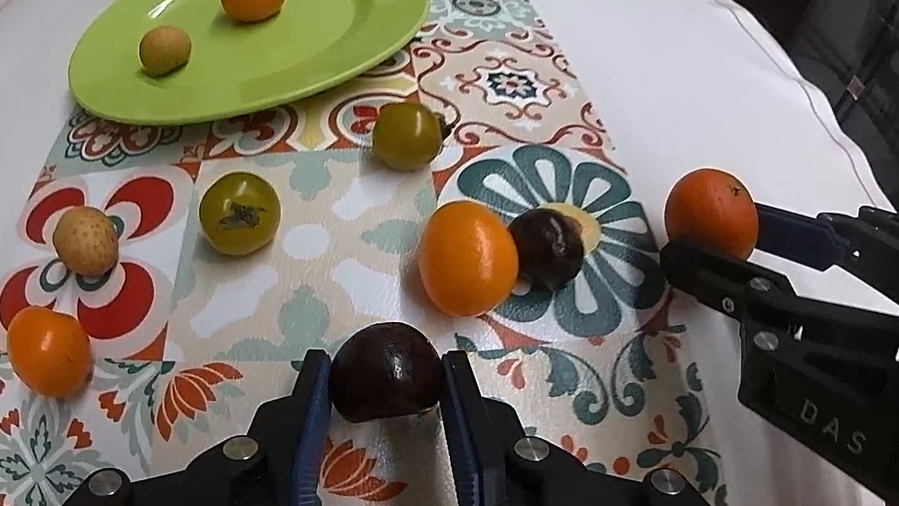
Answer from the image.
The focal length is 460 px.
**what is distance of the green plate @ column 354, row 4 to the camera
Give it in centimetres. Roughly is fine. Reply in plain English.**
The green plate @ column 354, row 4 sits 25 cm from the camera.

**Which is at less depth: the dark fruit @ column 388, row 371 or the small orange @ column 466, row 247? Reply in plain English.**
From the camera's viewpoint, the closer of the dark fruit @ column 388, row 371 and the small orange @ column 466, row 247 is the dark fruit.

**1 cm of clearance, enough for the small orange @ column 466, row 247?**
No

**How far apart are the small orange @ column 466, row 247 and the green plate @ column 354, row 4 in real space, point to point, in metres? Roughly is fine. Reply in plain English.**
The straight-line distance between the small orange @ column 466, row 247 and the green plate @ column 354, row 4 is 0.19 m.

